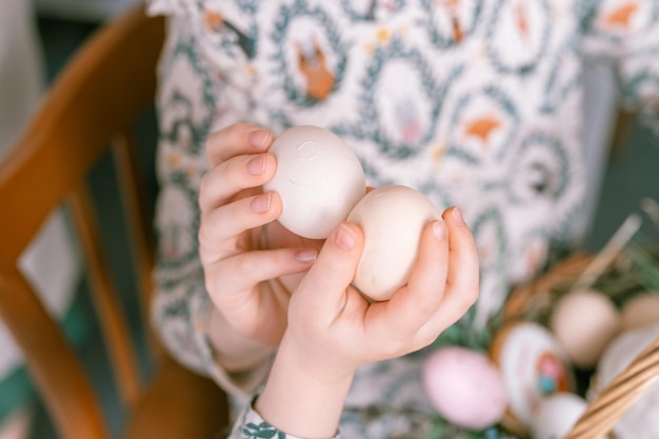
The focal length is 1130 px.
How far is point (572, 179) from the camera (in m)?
0.809
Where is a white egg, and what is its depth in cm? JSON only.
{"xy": [390, 237], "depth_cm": 48.8}
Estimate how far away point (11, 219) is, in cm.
65.3
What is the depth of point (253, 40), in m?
0.671
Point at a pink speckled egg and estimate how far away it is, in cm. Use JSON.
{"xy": [464, 387], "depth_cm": 66.7}
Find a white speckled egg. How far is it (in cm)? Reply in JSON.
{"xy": [315, 180], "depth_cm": 51.1}
